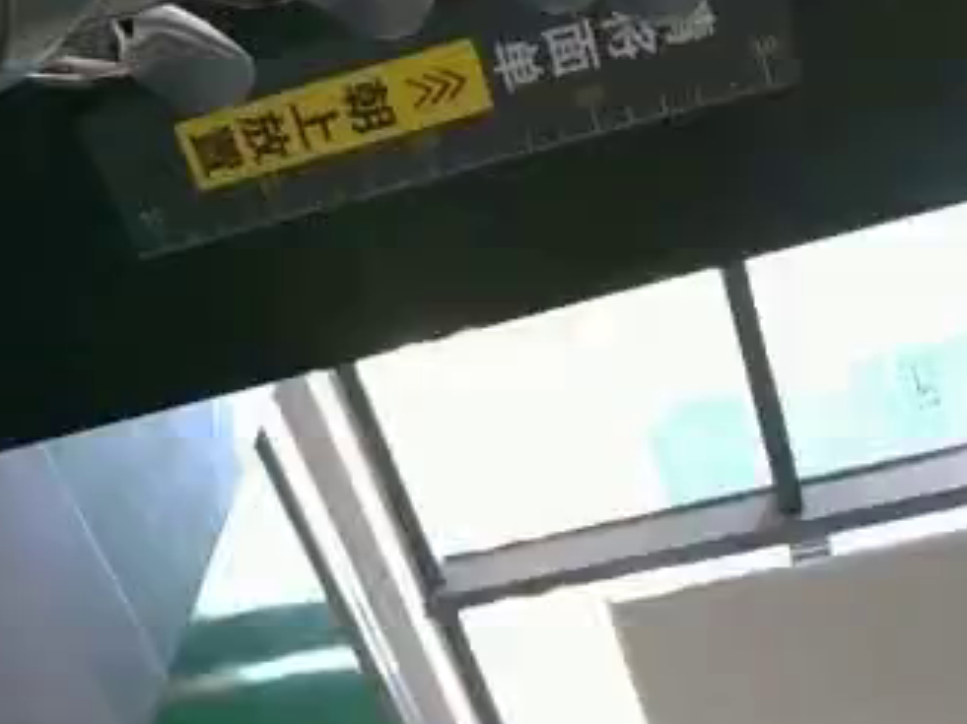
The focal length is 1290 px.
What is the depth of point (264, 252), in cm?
37.1
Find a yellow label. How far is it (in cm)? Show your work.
Location: (412, 93)
Edge pixels: (186, 159), (484, 72)
Apparent span = √((484 − 186)² + (159 − 72)²) = 310 px
Actual span ≈ 8.6 cm
Depth = focal length × actual span ÷ apparent span = 1290 × 8.6 ÷ 310 = 35.8 cm
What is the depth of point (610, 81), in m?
0.339
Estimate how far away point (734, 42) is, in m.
0.332
